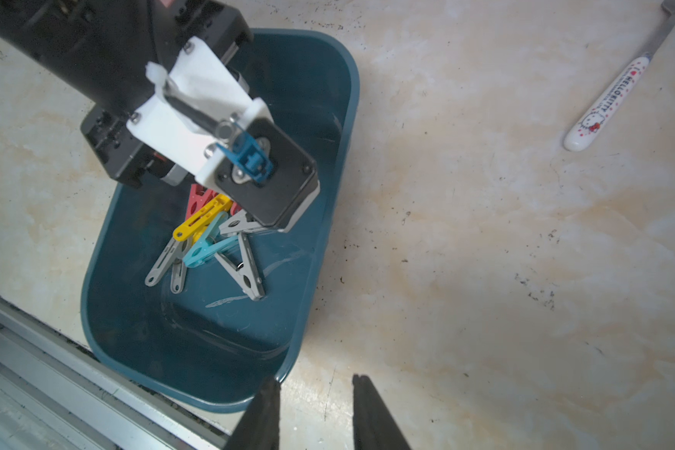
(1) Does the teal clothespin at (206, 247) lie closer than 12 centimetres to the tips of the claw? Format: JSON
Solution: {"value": false}
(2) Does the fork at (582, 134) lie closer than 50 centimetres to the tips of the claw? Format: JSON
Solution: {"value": true}
